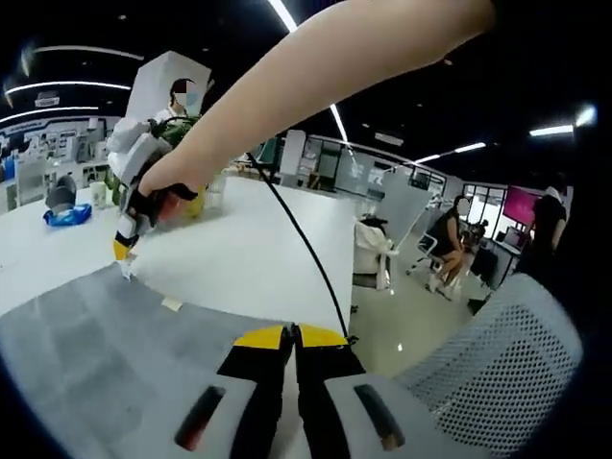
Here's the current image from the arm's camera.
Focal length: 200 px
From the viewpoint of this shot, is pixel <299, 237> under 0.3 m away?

no

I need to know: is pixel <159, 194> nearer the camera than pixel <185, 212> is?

yes

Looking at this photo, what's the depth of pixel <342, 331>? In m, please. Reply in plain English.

That's 0.249 m.

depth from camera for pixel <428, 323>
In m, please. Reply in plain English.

1.544 m, roughly.

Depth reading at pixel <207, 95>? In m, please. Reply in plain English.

Pixel <207, 95> sits about 3.108 m away.

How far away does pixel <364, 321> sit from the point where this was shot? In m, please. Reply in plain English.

I'd say 1.456 m.

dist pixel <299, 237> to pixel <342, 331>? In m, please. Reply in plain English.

They're about 0.330 m apart.

